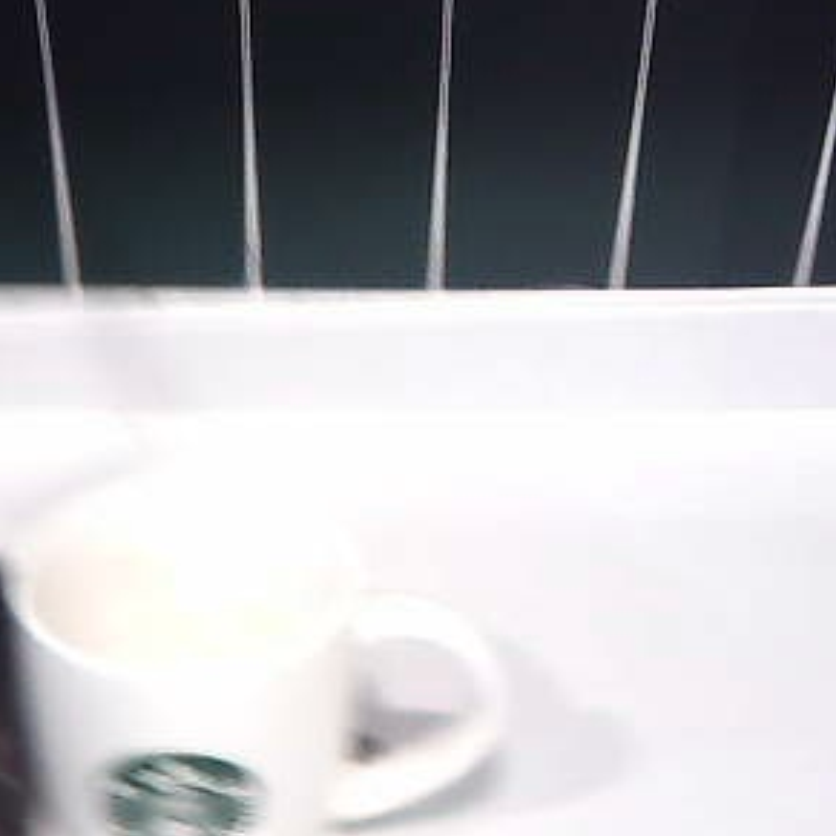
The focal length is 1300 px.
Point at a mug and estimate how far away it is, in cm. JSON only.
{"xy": [199, 619], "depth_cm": 36.3}
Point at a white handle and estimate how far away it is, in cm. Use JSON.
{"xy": [392, 782], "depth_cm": 35.9}
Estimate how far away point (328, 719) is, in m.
0.319
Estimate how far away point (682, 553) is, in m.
0.489
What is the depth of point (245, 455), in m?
0.549
